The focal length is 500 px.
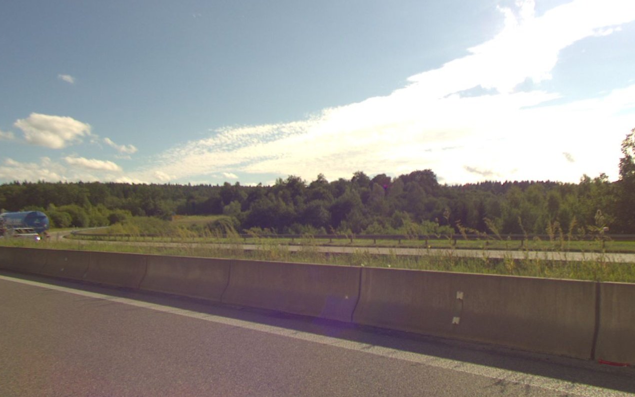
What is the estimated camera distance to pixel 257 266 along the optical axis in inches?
376

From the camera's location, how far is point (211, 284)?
10.6 meters

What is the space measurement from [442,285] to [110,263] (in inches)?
409

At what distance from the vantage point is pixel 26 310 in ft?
32.2

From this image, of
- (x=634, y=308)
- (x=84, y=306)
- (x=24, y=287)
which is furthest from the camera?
(x=24, y=287)

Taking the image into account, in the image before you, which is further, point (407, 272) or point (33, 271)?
point (33, 271)

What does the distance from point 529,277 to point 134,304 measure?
24.9ft

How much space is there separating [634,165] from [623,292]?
198ft

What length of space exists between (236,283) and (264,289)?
866mm

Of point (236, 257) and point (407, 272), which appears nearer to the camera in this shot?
point (407, 272)

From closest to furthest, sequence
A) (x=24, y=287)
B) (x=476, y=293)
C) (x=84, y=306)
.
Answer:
(x=476, y=293) < (x=84, y=306) < (x=24, y=287)

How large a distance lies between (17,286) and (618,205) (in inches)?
2414

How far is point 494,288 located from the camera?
245 inches

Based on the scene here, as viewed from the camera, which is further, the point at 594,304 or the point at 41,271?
the point at 41,271

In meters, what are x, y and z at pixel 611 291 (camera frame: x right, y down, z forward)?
(3.24, 1.00, 5.28)

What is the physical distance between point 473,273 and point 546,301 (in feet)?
3.89

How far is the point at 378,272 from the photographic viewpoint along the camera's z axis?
24.7ft

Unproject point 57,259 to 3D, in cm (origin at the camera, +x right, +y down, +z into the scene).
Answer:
(-851, 197, 1689)

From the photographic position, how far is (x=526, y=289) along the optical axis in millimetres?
5959

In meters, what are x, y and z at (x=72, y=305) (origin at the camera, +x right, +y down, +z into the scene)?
(-4.97, 2.13, 10.40)

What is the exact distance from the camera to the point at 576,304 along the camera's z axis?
5500 millimetres

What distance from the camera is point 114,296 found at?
1156 cm

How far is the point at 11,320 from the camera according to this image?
872cm
